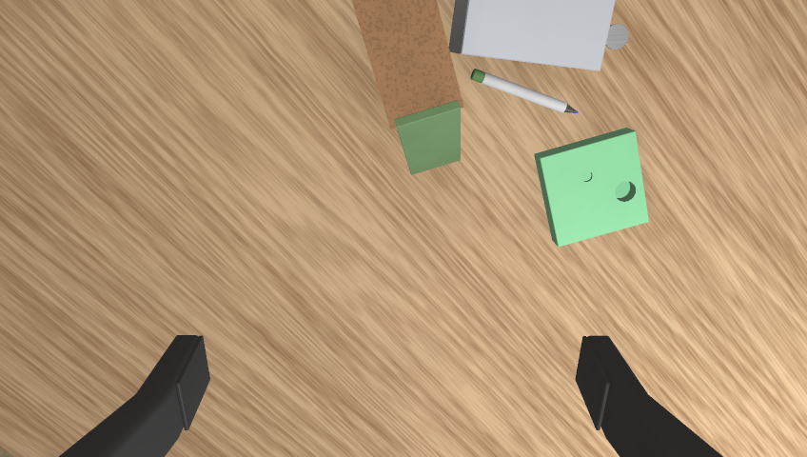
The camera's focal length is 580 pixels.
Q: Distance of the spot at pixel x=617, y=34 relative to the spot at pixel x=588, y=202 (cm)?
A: 14.7 centimetres.
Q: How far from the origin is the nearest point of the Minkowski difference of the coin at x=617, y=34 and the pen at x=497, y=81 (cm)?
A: 5.7 centimetres.
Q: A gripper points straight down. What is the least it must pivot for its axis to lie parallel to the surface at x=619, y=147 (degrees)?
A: 90 degrees.
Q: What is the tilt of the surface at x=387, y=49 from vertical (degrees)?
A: 90 degrees.
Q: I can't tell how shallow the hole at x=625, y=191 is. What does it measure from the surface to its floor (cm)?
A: 1.2 centimetres.
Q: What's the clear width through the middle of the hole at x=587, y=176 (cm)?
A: 1.0 centimetres.
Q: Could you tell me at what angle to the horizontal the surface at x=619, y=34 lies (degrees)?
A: 0 degrees.
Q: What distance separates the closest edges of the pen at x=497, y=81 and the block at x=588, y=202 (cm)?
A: 2.6 centimetres.
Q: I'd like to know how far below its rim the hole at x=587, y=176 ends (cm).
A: 0.3 centimetres.
